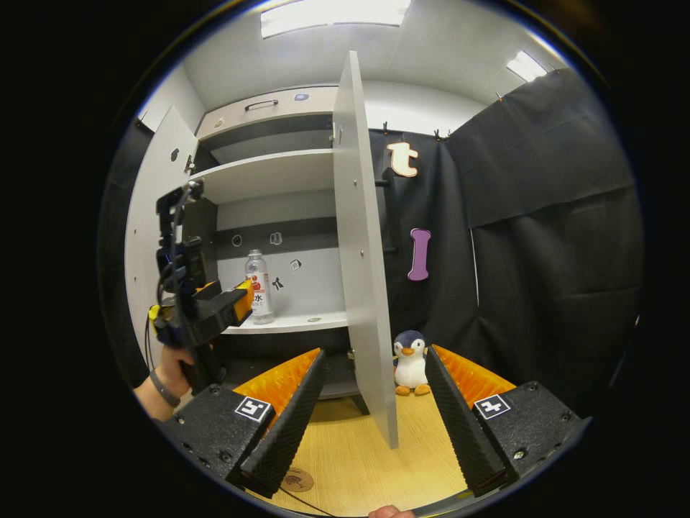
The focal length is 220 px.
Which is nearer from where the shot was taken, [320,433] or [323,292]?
[320,433]

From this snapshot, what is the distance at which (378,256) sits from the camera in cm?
21.0

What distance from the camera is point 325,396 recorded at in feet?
1.419

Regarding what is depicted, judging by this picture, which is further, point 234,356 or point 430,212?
point 430,212

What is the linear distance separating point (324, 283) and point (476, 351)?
99.7 centimetres

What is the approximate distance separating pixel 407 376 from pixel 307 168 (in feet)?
2.431

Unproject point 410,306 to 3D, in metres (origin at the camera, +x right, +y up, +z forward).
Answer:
(0.313, -0.258, 0.991)

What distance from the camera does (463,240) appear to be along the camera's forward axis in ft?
3.348

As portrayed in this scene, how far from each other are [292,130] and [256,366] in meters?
0.914

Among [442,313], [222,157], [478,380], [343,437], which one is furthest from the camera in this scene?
[442,313]

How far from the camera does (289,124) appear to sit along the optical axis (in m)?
0.532

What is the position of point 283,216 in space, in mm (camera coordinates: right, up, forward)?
(-234, 184, 783)

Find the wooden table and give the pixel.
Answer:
[356,460]

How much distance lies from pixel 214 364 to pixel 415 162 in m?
1.368

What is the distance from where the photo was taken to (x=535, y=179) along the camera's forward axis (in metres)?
0.578

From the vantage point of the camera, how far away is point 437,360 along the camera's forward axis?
0.367 feet

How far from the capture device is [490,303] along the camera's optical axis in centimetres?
91.4

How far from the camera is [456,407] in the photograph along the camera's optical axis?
6.7 centimetres
